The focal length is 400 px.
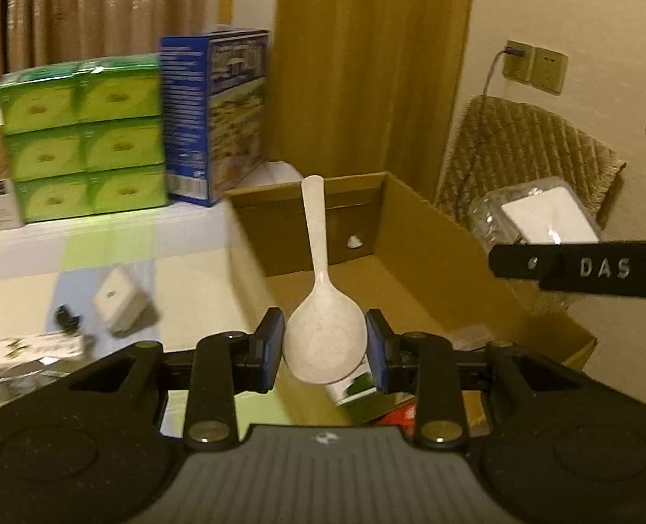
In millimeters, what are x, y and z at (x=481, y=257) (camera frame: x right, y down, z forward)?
(155, -2, 368)

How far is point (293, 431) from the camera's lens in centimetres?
6.4

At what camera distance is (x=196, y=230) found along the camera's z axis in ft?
1.904

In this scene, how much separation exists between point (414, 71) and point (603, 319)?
2.313 ft

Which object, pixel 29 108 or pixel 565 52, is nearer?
pixel 29 108

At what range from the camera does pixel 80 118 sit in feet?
1.559

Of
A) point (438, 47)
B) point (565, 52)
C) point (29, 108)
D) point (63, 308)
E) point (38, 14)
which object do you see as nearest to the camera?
point (63, 308)

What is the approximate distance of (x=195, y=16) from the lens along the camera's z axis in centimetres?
124.6

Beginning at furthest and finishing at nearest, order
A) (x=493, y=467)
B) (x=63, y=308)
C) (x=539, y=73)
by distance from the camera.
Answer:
(x=539, y=73) → (x=63, y=308) → (x=493, y=467)

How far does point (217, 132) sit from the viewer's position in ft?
1.924

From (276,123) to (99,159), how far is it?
367 millimetres

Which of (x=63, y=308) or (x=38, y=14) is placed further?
(x=38, y=14)

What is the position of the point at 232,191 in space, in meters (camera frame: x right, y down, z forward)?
(-0.098, -0.075, 0.420)

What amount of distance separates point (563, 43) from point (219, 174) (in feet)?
2.391

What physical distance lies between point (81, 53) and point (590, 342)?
157.0 cm

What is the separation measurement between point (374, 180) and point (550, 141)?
443 millimetres

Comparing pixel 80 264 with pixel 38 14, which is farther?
pixel 38 14

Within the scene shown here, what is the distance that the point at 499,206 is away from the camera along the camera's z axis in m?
0.210

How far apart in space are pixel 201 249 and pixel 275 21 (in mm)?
449

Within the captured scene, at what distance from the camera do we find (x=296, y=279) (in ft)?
1.659

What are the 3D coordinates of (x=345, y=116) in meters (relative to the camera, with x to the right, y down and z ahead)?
(0.050, -0.315, 0.824)

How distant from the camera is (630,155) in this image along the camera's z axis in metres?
0.557

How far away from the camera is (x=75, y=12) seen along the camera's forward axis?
1.001 metres
